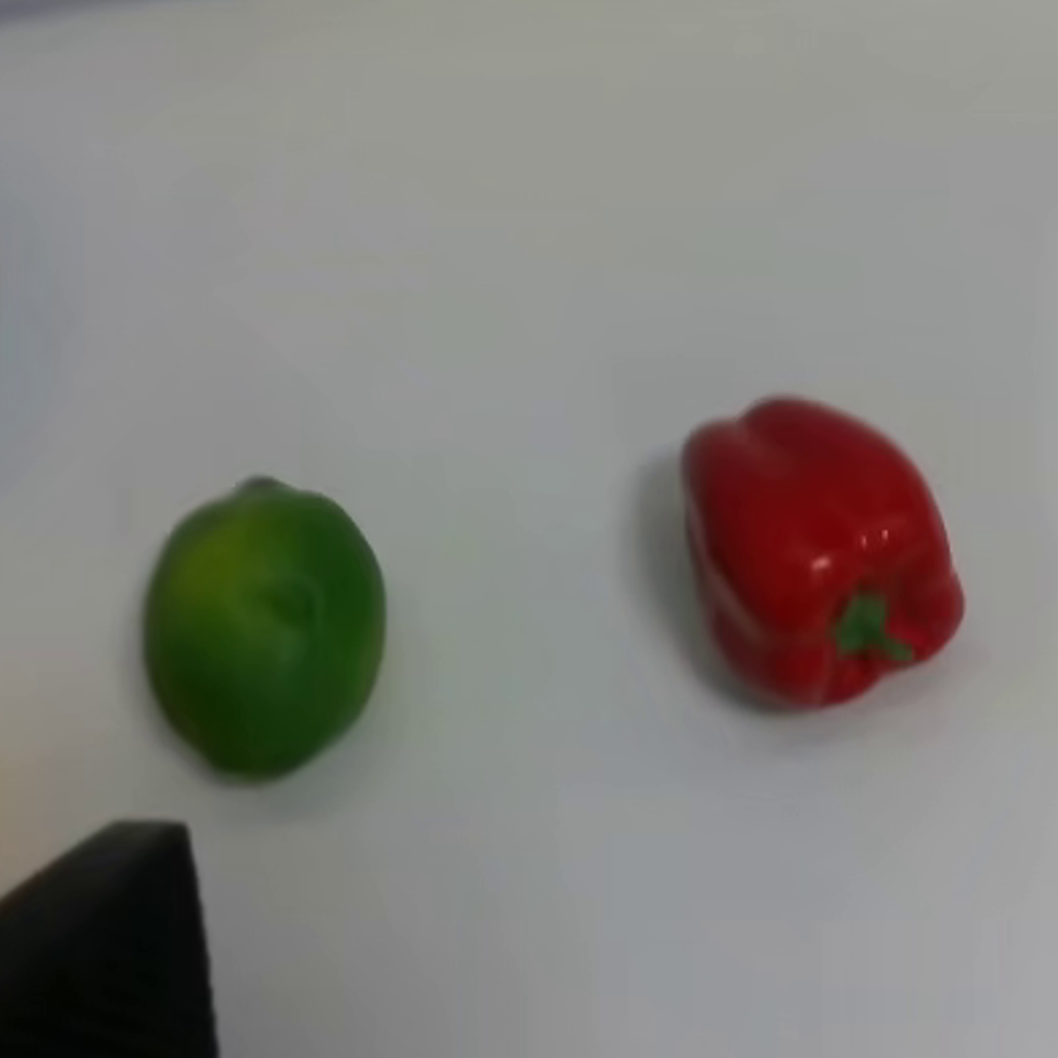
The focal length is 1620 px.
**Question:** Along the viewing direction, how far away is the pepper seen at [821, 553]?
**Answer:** 433 mm

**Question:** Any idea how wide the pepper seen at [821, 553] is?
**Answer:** 68 mm

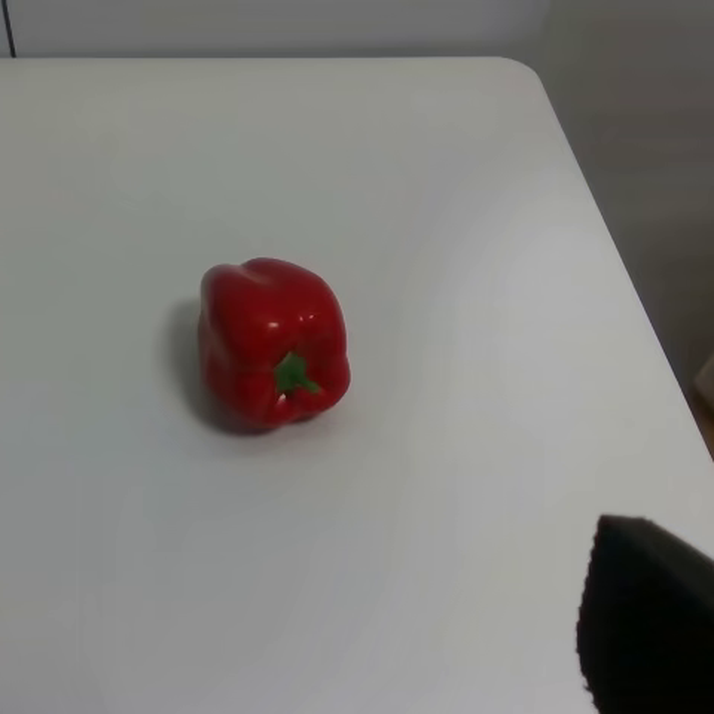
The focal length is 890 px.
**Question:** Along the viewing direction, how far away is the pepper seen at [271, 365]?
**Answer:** 429 mm

